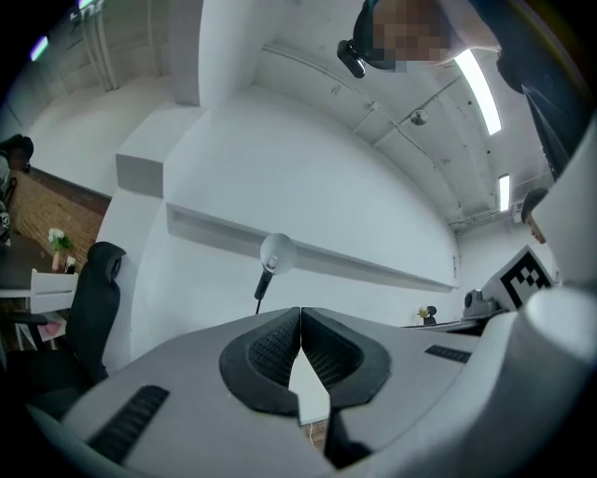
Q: Where along the depth axis is the spot at (173,243), counting from the camera?
[A] 0.7 metres [B] 1.5 metres
A: [A]
Q: How much distance separates the camera from the spot at (347,164)?
[A] 1.3 metres [B] 0.8 metres
A: [A]
Q: Find the distance between the spot at (340,112) and the camera.
[A] 2.6 metres [B] 4.9 metres [C] 1.3 metres [D] 0.7 metres
A: [C]
Q: Estimate how far the spot at (340,112) lies from the spot at (173,243) in the physical scene.
[A] 1.5 metres [B] 2.1 metres
A: [B]
Q: How far is the spot at (269,169) to the spot at (350,262)?
[A] 1.0 metres [B] 0.5 metres
A: [A]
Q: What depth would a depth sensor at the camera report for the spot at (418,201)?
[A] 1.9 metres [B] 1.1 metres [C] 0.6 metres [D] 3.2 metres
A: [A]
Q: Which sits in front relative to the camera, the spot at (285,253) or the spot at (350,262)?
[A] the spot at (285,253) [B] the spot at (350,262)
A: [A]
